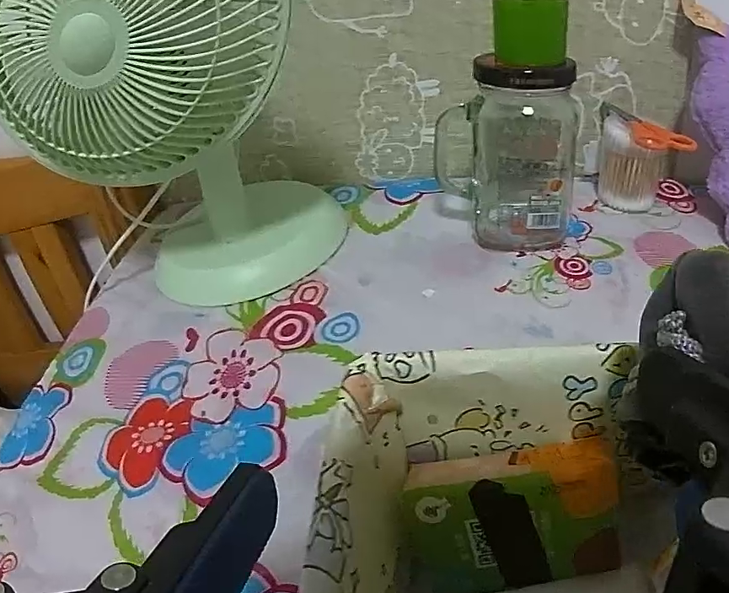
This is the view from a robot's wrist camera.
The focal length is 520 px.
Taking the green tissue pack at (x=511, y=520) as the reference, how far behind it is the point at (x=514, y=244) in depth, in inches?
8.4 inches.
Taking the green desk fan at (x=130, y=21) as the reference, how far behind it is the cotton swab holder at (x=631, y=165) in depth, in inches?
6.4 inches.
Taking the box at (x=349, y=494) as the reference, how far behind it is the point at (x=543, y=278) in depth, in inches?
8.4 inches.
